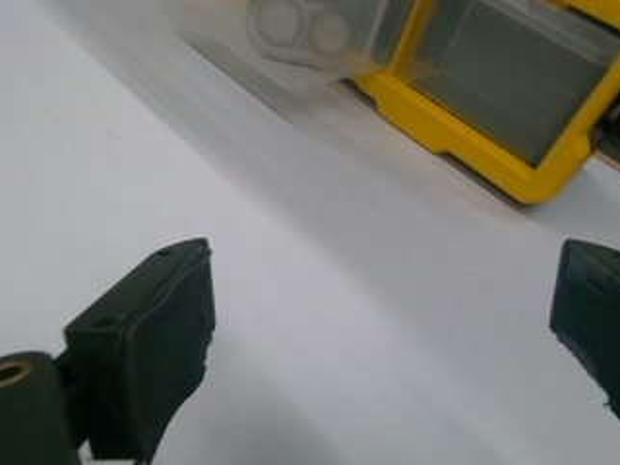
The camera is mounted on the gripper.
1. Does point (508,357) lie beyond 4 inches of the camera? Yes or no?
Yes.
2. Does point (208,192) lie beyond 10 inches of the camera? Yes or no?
No.
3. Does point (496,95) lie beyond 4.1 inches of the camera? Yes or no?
Yes.
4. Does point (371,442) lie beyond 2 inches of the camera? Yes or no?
Yes.
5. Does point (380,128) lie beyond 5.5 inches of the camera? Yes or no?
Yes.
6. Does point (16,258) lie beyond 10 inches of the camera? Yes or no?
No.
